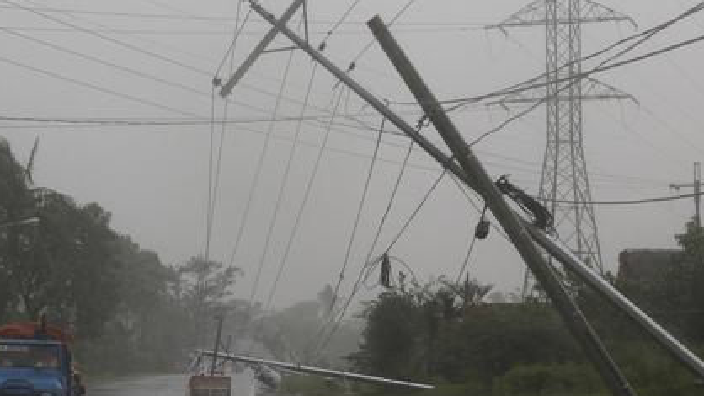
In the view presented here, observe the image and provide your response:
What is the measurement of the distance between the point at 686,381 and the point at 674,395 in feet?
1.43

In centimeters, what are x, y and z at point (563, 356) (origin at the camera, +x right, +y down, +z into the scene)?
(647, 485, 4040)

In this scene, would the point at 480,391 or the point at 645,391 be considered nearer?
the point at 645,391

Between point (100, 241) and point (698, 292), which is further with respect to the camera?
point (100, 241)

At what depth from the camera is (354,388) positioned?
5665 centimetres

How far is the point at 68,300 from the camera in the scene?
2854 inches

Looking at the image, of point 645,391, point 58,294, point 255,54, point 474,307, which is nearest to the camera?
point 255,54

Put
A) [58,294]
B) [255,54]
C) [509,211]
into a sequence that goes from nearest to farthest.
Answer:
1. [509,211]
2. [255,54]
3. [58,294]

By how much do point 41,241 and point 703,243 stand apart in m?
42.6

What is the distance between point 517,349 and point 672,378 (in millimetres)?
14740

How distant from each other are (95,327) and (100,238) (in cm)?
555

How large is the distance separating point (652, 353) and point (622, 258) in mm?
17553

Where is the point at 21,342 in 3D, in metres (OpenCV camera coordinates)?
(-7.10, 3.11, 28.11)

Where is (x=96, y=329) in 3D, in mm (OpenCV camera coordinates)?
(-14823, 7628, 76208)

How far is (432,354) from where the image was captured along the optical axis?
47.4 meters

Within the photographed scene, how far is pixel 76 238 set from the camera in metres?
71.9

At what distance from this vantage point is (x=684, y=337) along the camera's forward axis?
3403cm

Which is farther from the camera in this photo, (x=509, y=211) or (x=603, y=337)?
(x=603, y=337)

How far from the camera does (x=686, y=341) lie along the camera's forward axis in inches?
1330

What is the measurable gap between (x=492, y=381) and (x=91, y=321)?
131 feet

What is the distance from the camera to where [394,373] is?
52177mm

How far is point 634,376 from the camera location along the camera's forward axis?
28.1 meters

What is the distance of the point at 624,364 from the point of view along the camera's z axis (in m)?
30.6
